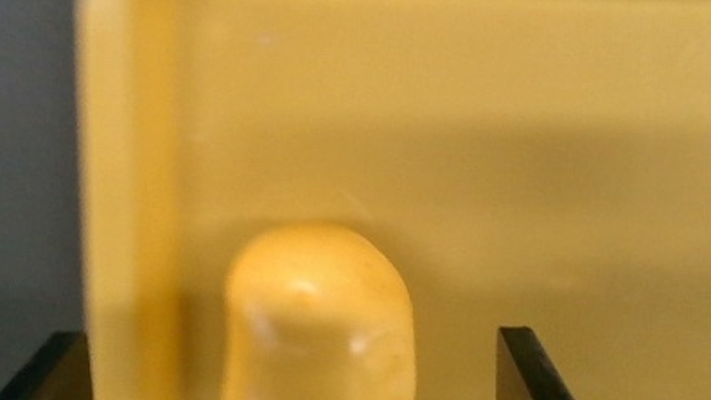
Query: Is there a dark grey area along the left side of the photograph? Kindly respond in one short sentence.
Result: Yes, a dark grey area is visible along the left side.
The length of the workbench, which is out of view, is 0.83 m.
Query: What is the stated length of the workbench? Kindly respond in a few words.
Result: 0.83 m
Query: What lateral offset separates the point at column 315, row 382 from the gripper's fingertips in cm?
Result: right by 0.3 centimeters
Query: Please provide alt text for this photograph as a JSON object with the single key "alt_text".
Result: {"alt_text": "Close-up view of a smooth, rounded, yellow-orange object in a yellow container, with dark gripper tips at the lower edges."}
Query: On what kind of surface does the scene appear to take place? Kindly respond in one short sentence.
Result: The scene shows a smooth yellow surface with a raised edge, resembling a tray or bin.
